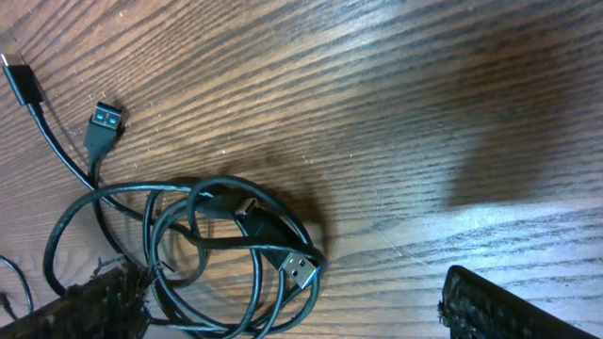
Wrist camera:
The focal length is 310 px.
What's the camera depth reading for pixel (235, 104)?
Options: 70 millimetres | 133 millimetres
133 millimetres
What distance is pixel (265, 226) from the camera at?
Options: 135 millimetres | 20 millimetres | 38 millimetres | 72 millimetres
135 millimetres
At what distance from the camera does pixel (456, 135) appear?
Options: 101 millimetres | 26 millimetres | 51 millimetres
101 millimetres
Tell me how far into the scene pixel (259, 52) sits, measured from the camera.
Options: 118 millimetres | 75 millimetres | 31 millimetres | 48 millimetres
118 millimetres
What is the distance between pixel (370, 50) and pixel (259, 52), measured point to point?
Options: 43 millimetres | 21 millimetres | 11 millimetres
43 millimetres
